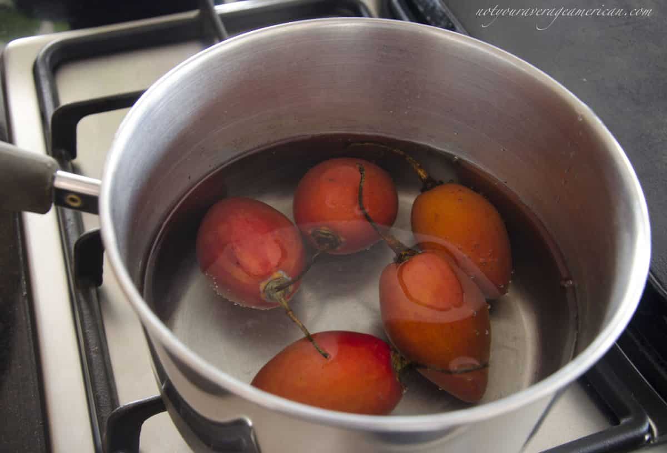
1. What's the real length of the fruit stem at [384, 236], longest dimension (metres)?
It comes to about 0.049 m.
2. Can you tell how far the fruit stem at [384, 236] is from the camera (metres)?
Depth: 0.432 m.
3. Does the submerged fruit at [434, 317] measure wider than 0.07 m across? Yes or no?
no
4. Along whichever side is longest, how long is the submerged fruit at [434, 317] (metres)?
around 0.109 m
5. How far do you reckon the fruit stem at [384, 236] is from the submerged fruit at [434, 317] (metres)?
I'd say 0.068 m.
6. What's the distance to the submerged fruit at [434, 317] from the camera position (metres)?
I'd say 0.374 m.
